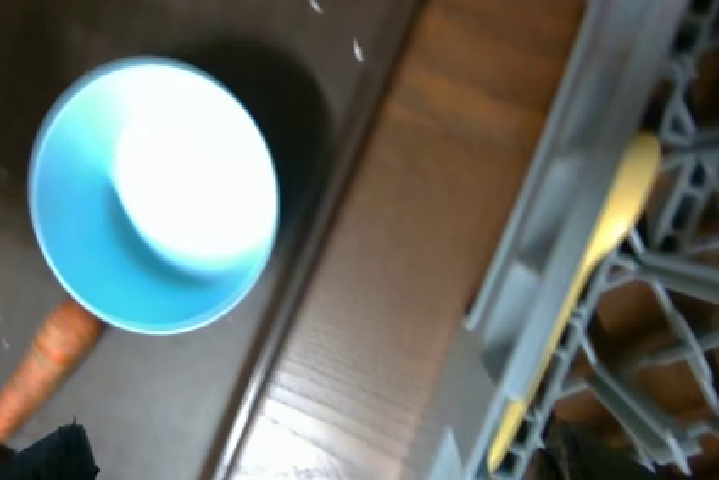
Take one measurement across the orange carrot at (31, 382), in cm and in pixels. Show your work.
True size ≈ 2.3 cm
Opposite edges: (17, 371), (50, 398)
Size in the image = √((50 - 17)² + (398 - 371)²) = 43 px
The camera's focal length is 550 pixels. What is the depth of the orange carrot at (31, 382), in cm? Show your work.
Distance from the camera = focal length × true size / size in the image = 550 × 2.3 / 43 = 29.4 cm
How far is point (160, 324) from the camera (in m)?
0.269
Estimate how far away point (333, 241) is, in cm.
28.0
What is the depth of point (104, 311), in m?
0.268
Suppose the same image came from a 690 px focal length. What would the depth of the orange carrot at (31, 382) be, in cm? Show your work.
Distance from the camera = focal length × true size / size in the image = 690 × 2.3 / 43 = 36.9 cm
